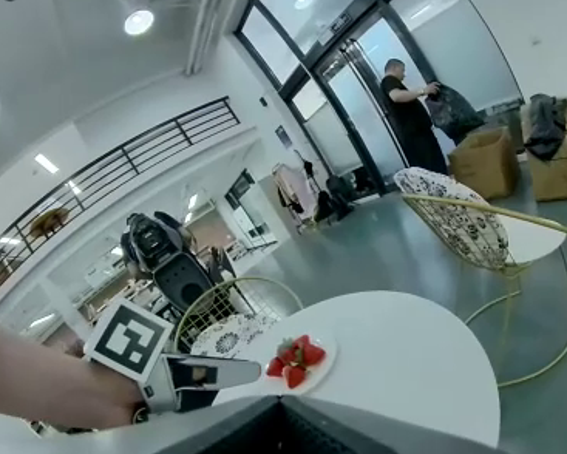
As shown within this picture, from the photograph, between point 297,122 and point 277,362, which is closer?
point 277,362

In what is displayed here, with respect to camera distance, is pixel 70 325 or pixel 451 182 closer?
pixel 451 182

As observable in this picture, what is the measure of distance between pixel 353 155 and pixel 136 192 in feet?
12.629

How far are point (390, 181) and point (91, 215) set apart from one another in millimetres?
5046

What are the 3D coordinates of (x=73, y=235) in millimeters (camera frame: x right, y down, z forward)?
(-3610, -49, 3309)

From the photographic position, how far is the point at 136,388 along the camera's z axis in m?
0.161

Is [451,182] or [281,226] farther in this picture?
[281,226]

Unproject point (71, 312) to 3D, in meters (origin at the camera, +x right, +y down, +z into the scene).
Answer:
(-3.934, 1.345, 3.250)

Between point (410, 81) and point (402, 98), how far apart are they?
4.236 ft

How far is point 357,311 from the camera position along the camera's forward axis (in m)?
0.443

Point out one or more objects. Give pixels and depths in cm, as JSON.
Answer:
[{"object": "strawberries", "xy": [297, 355], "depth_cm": 37.1}]

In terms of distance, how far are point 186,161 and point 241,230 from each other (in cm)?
205.0

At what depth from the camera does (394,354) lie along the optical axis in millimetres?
292

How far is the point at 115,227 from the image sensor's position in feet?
12.464

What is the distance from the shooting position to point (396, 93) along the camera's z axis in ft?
6.232

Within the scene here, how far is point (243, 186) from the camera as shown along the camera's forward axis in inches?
221.28

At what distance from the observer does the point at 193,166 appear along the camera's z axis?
4.436m

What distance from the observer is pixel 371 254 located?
91.12 inches
